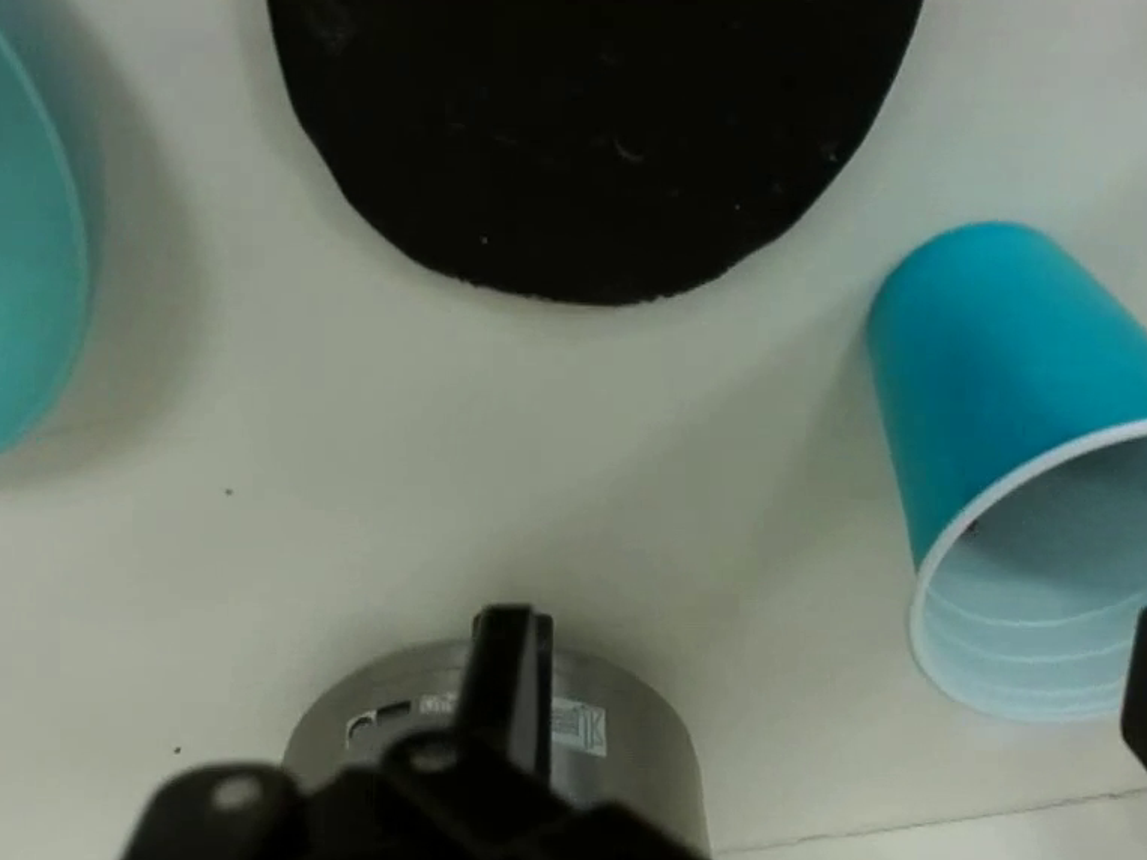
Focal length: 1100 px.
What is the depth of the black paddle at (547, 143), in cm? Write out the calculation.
Actual size ≈ 14.2 cm
Edges: (313, 143), (860, 143)
Size in the image = 860 − 313 = 547 px
Distance = focal length × actual size ÷ size in the image = 1100 × 14.2 ÷ 547 = 28.6 cm
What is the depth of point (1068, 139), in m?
0.297
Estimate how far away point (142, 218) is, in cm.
30.4
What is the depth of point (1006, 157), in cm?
30.0
